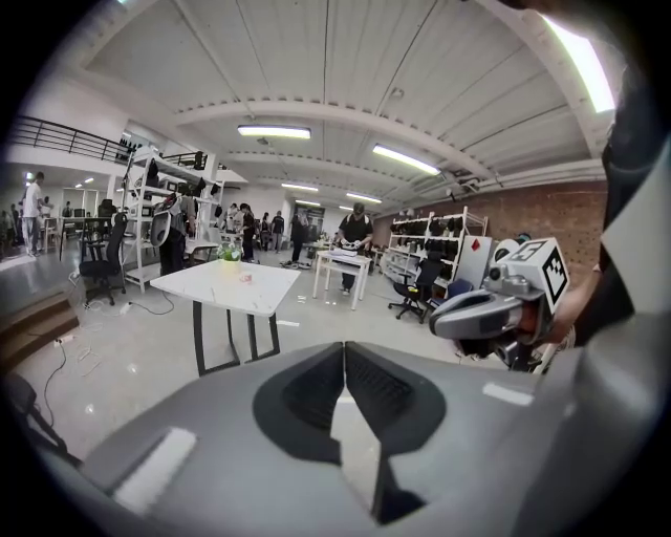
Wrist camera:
### Which object, the spot at pixel <268, 175> or the spot at pixel <420, 230>, has more distance to the camera?
The spot at pixel <268, 175>

### Depth to the spot at pixel <438, 217>, please. Answer in m. Roughly is fine.
2.9 meters

### How far are the spot at pixel <379, 296> and the spot at pixel <474, 259> from each other in m? Roughly is fine.
1.9 meters

